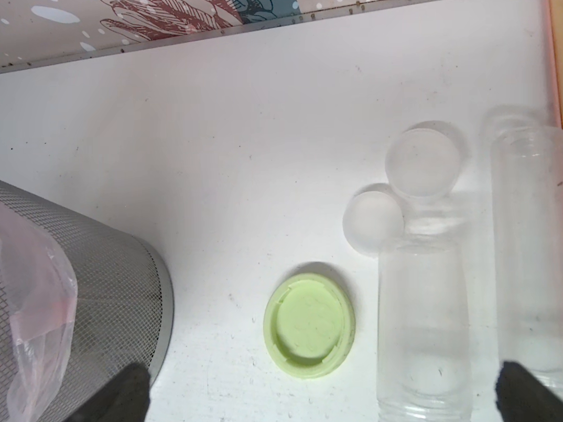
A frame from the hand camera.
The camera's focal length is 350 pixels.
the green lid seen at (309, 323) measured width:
80 mm
